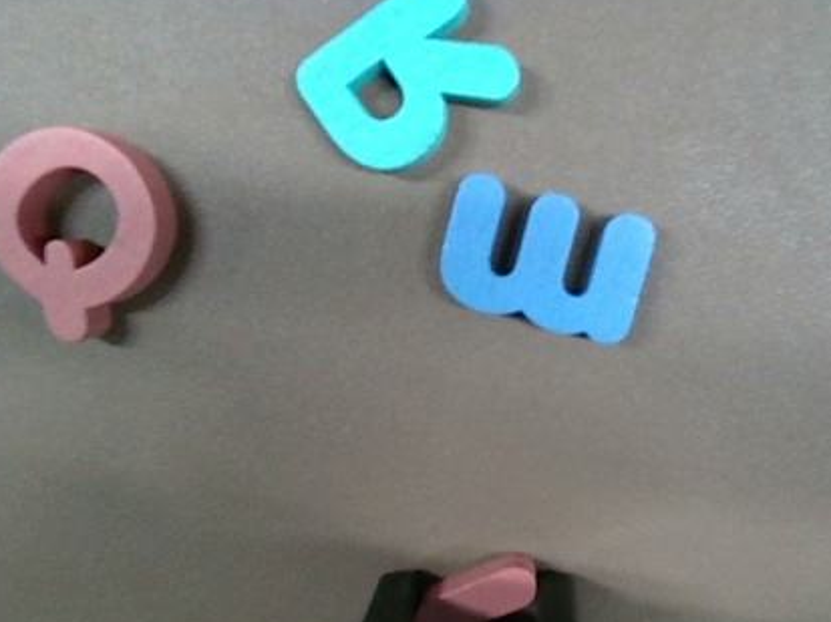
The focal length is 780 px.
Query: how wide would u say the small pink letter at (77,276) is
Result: My estimate is 34mm.
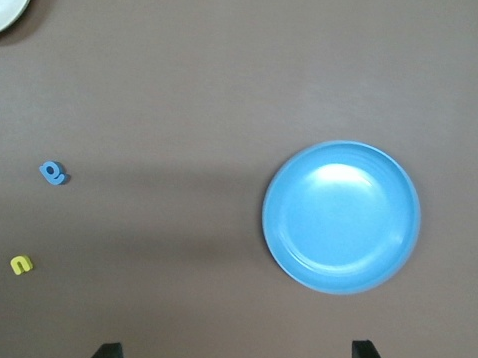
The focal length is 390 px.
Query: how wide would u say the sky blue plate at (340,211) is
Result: My estimate is 199mm.
